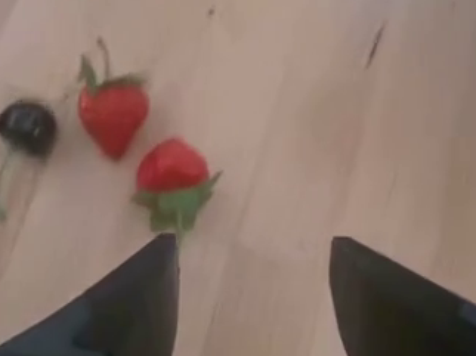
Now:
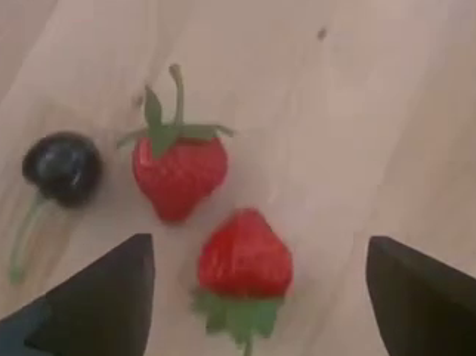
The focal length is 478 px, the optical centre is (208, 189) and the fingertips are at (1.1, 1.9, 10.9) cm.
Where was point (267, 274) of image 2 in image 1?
[186, 170]
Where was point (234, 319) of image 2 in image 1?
[167, 208]
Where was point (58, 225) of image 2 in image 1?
[29, 172]
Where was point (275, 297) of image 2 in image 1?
[195, 187]
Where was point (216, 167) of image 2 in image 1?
[141, 106]
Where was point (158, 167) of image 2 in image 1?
[98, 110]
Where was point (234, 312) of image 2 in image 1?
[164, 199]
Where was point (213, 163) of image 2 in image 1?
[136, 99]
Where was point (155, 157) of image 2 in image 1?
[94, 101]
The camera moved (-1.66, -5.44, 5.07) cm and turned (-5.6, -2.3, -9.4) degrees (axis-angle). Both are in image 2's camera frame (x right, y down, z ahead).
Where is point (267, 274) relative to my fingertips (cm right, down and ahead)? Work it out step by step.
Match in image 1: (186, 170)
Lens distortion: small
With the camera's turn undone = (186, 170) rotated by (5.6, 2.3, 9.4) degrees = (212, 121)
Parallax in y = 121 - 274 = -153 px
Pixels from centre = 121 - 189 = -68 px
Depth = (focal length * move down - pixels from centre * move ahead) / parallax = (478 * (-5.44) - (-68) * 5.07) / (-153) = (-2600.32 - (-344.76)) / (-153) = -2255.56 / (-153) = 14.7 cm
Right of the camera = (x - centre x) * depth / focal length = (267 - 208) * 14.7 / 478 = 1.8 cm
Down from the camera = (y - centre y) * depth / focal length = (274 - 189) * 14.7 / 478 = 2.6 cm
Offset = (right, down, depth) - fingertips = (1.8, 2.6, 14.7) - (1.1, 1.9, 10.9) = (0.7, 0.7, 3.8) cm
Is that point where the fingertips would close? no
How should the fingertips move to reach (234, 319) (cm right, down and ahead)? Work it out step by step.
Match in image 1: (167, 208)
Lens distortion: small
With the camera's turn undone = (167, 208) rotated by (5.6, 2.3, 9.4) degrees = (187, 156)
Parallax in y = 156 - 319 = -163 px
Pixels from centre = 156 - 189 = -33 px
Depth = (focal length * move down - pixels from centre * move ahead) / parallax = (478 * (-5.44) - (-33) * 5.07) / (-163) = (-2600.32 - (-167.31)) / (-163) = -2433.01 / (-163) = 14.9 cm
Right of the camera = (x - centre x) * depth / focal length = (234 - 208) * 14.9 / 478 = 0.8 cm
Down from the camera = (y - centre y) * depth / focal length = (319 - 189) * 14.9 / 478 = 4.1 cm
Offset = (right, down, depth) - fingertips = (0.8, 4.1, 14.9) - (1.1, 1.9, 10.9) = (-0.3, 2.2, 4.0) cm
Is that point where the fingertips would close? no
